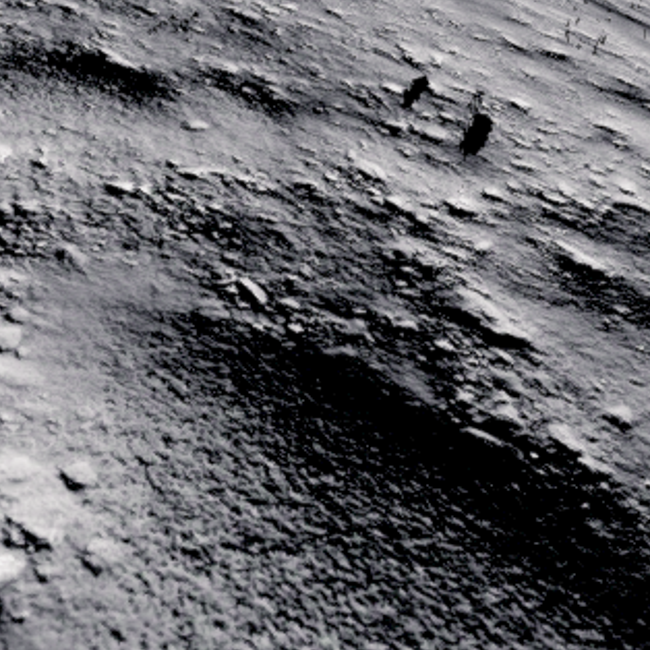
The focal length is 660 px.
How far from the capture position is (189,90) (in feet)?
5.63

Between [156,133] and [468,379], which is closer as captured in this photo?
[468,379]

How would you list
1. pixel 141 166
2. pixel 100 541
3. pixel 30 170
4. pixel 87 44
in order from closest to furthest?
1. pixel 100 541
2. pixel 30 170
3. pixel 141 166
4. pixel 87 44

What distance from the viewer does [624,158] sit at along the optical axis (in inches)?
84.4

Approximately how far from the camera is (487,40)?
2922mm

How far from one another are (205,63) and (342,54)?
58 centimetres

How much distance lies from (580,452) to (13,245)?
96 cm

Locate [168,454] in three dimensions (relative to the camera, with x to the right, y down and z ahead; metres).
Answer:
(-0.19, 0.15, 0.88)

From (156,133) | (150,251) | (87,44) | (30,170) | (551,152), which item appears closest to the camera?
(150,251)

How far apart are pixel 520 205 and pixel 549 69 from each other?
4.91 ft

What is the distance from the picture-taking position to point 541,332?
4.16ft

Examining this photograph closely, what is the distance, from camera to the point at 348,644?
2.48 ft

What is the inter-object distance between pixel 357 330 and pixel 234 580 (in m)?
0.48

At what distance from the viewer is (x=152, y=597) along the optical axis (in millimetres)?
748

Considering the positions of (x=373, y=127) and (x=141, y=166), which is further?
(x=373, y=127)

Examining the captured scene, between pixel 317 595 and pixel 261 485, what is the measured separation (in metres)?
0.15

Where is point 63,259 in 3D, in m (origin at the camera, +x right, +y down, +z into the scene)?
(-0.42, -0.11, 1.10)

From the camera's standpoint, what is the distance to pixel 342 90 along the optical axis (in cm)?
199

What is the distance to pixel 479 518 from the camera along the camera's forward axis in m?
0.91

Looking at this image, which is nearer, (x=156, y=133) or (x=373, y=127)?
(x=156, y=133)

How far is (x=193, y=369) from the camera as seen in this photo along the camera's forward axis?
0.99 m

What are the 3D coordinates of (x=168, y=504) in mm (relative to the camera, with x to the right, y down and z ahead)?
(-180, 203, 830)

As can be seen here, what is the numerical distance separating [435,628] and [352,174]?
3.47ft
